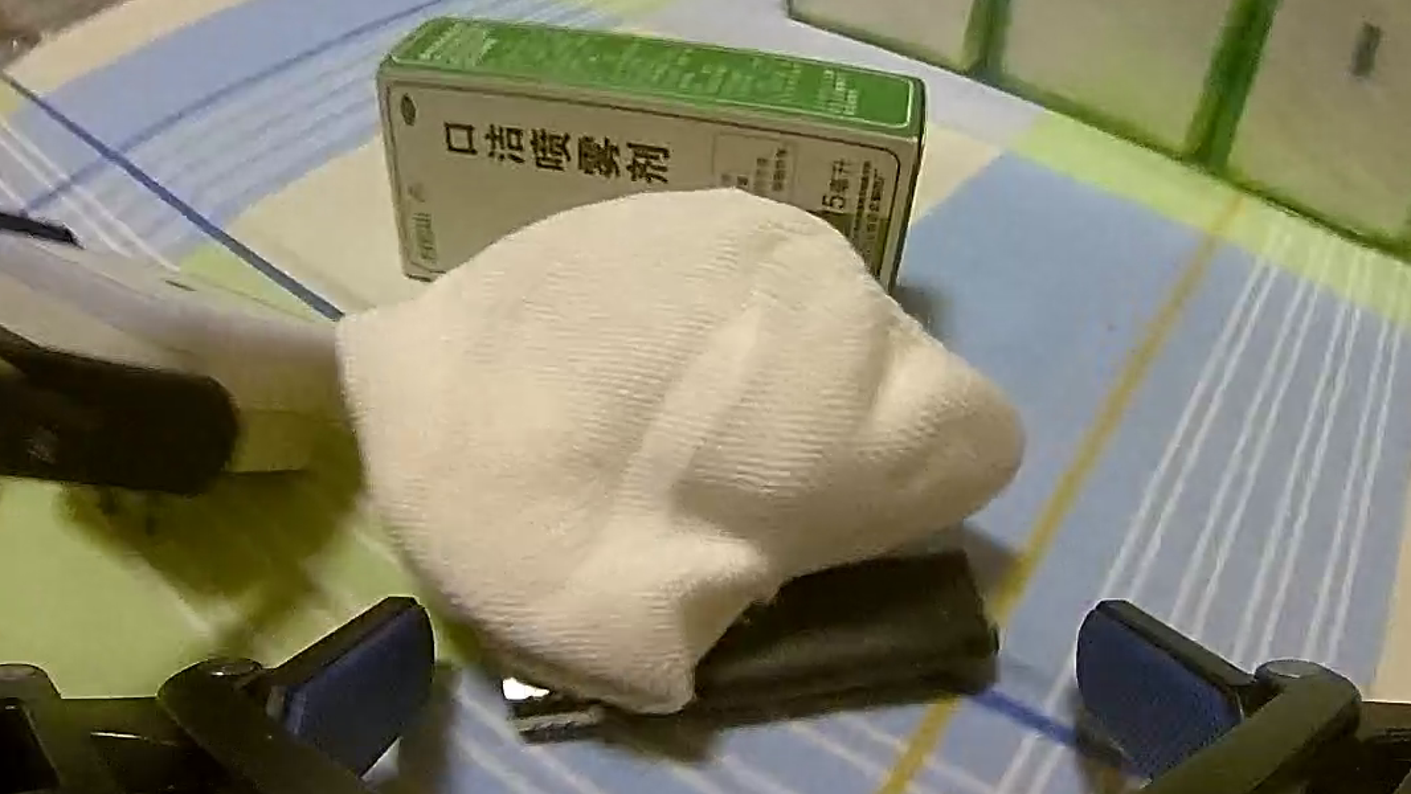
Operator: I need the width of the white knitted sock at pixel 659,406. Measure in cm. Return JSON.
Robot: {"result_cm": 8.3}
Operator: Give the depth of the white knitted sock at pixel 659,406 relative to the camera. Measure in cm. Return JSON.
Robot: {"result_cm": 14.5}
